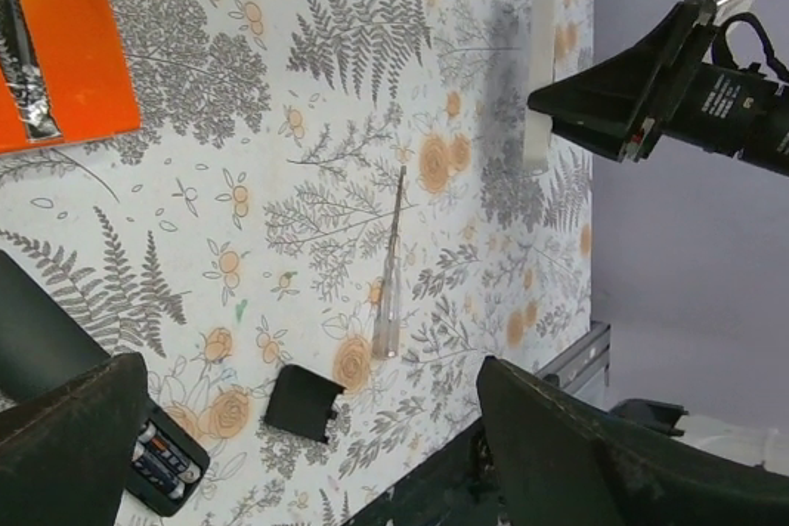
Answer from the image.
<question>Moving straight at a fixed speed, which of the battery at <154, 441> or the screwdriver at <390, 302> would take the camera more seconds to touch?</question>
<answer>The screwdriver</answer>
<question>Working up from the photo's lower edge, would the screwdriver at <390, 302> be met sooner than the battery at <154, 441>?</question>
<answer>No</answer>
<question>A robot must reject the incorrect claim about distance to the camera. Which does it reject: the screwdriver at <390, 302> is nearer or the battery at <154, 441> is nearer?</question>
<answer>The screwdriver is nearer</answer>
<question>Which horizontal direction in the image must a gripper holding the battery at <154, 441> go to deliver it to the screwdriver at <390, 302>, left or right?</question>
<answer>Right</answer>
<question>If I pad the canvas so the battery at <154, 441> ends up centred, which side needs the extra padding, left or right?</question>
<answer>Left</answer>
